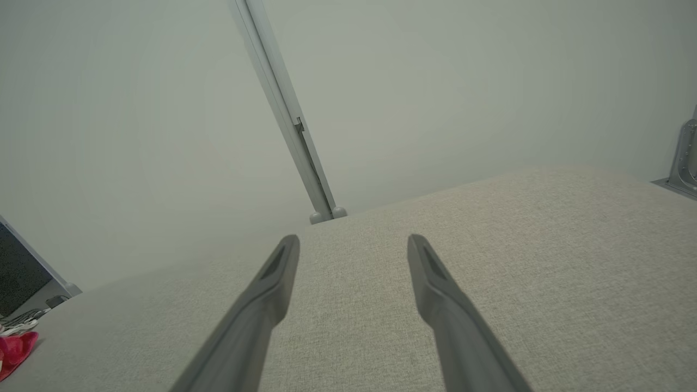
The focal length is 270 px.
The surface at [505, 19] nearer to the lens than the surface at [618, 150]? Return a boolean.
true
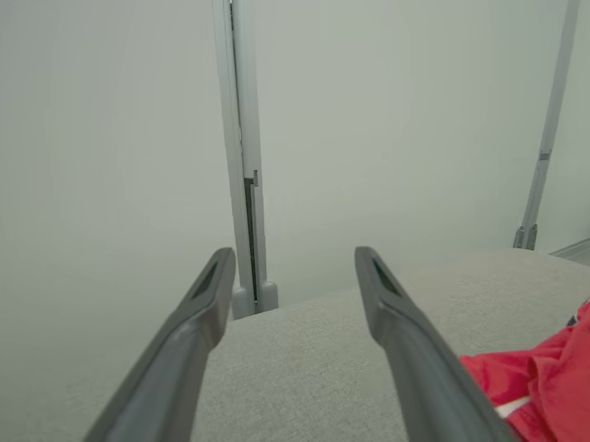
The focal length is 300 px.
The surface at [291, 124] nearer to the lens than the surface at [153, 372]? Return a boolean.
false
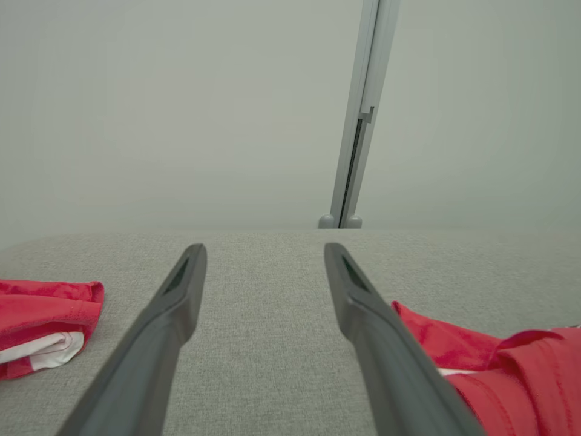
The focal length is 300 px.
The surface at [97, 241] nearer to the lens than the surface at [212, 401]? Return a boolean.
false
